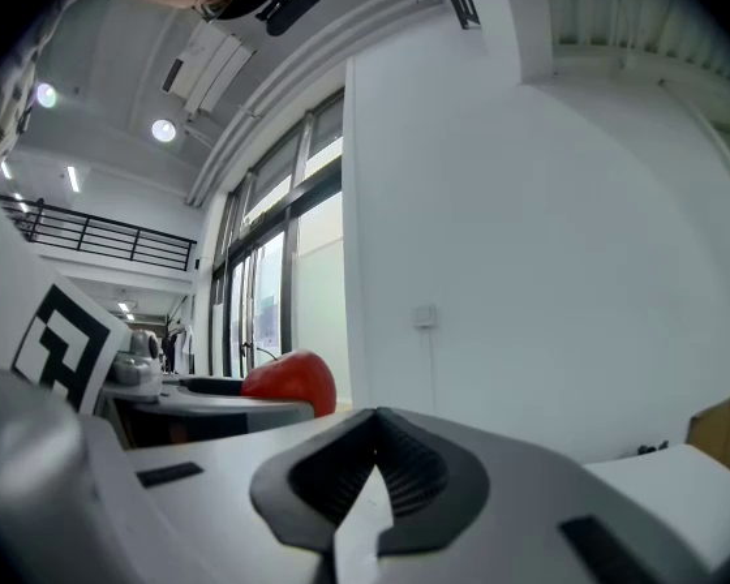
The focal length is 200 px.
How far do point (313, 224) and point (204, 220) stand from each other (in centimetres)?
390.9

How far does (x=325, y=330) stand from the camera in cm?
146.2

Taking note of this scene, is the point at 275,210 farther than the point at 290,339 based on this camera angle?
Yes

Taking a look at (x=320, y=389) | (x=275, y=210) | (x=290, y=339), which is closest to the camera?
(x=320, y=389)

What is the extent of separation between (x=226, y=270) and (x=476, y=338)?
3.35m

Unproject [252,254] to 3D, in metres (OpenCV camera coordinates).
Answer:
(-1.425, -0.483, 2.333)

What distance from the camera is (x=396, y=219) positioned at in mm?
864

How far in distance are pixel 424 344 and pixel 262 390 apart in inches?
25.99

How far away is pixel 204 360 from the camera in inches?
113.54

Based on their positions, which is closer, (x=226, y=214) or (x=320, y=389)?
(x=320, y=389)

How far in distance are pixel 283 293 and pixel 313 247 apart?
0.50 meters

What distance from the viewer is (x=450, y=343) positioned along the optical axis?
643 mm

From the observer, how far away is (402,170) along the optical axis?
2.944ft

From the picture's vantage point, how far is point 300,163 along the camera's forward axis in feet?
6.86

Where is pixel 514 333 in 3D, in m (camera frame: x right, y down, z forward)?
(0.479, 0.126, 0.527)

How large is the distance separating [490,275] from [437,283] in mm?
194

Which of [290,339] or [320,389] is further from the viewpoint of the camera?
[290,339]

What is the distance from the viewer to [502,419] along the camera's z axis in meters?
0.48

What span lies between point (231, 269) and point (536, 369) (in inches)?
139.50

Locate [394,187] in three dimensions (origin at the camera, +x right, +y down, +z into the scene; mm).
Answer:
(138, -516, 907)

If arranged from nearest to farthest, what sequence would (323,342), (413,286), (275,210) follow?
(413,286) → (323,342) → (275,210)

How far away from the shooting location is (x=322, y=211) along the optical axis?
5.837ft

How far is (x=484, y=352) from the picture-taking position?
0.57 meters
